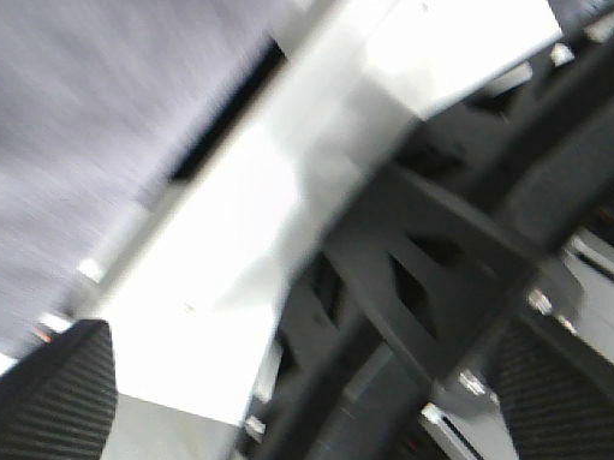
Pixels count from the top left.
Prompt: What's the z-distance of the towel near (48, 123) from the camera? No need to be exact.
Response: 174 mm.

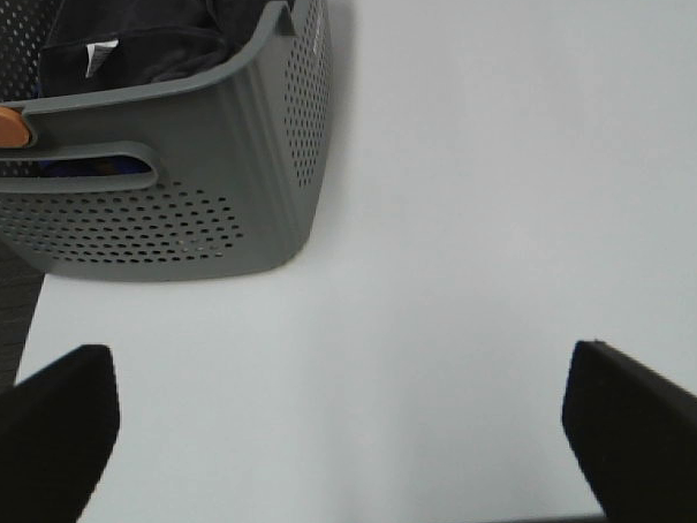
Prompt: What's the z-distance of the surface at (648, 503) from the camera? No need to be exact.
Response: 97 mm.

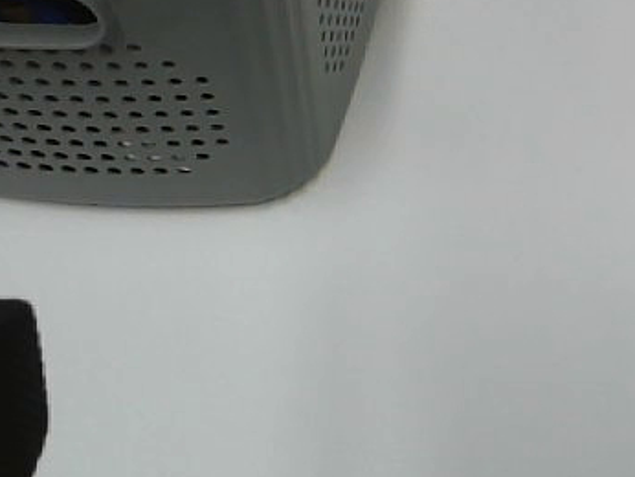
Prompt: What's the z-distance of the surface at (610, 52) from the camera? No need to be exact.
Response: 464 mm.

